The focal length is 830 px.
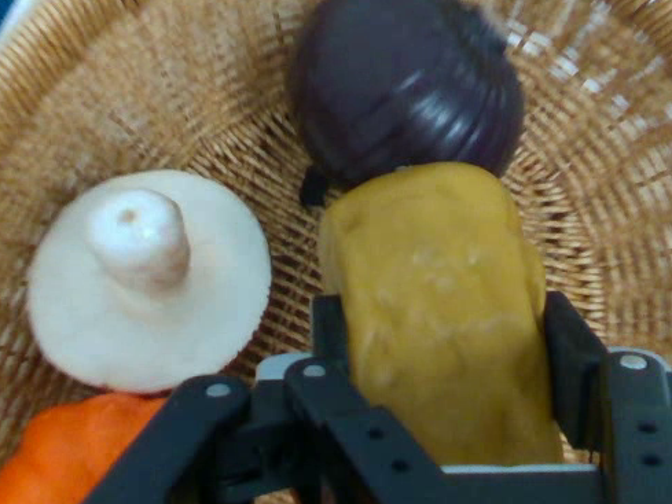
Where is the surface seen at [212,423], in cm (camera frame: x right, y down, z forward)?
(-1.9, 2.7, 13.0)

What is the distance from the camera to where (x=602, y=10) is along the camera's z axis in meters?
0.281

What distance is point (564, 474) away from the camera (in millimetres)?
119

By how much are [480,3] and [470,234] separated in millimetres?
138

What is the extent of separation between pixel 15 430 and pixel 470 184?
0.187m

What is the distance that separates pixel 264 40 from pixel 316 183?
5.7 cm

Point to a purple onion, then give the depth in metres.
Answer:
(407, 72), 0.241 metres

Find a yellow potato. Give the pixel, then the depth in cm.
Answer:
(441, 313), 18.0 cm

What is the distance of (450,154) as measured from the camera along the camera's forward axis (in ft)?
0.815

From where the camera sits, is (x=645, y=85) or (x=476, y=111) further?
(x=645, y=85)

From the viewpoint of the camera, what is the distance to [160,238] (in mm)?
222

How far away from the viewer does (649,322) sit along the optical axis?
0.994ft

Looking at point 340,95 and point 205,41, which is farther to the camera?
point 205,41

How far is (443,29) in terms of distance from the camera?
0.246m

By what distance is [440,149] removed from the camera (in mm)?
247

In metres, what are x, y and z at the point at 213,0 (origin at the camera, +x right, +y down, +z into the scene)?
(-0.043, -0.088, 0.288)

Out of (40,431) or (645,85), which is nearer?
(40,431)

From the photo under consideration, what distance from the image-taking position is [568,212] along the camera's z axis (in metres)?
0.315

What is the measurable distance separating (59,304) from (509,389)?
155 mm
